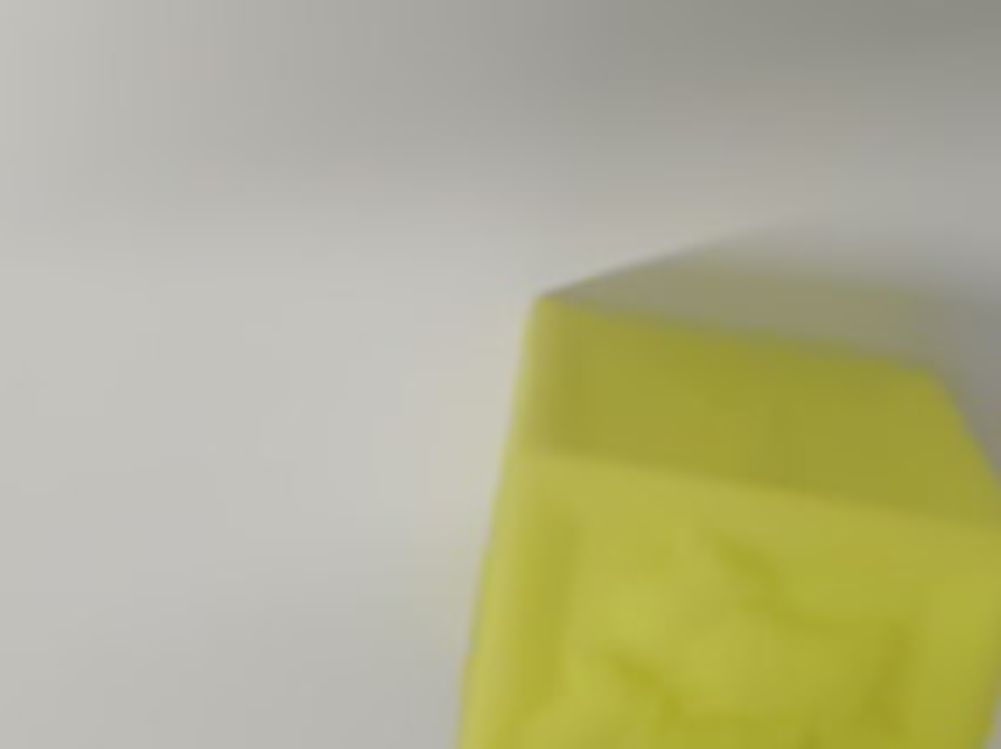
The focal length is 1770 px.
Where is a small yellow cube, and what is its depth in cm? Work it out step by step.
Location: (757, 565)
Endpoints: (482, 603), (999, 697)
Size in pixels = sqrt((999 - 482)^2 + (697 - 603)^2) = 525 px
Actual size: about 5.5 cm
Depth = focal length * actual size / size in pixels = 1770 * 5.5 / 525 = 18.5 cm
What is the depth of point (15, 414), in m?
0.236
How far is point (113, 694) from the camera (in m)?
0.249
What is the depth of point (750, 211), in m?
0.228
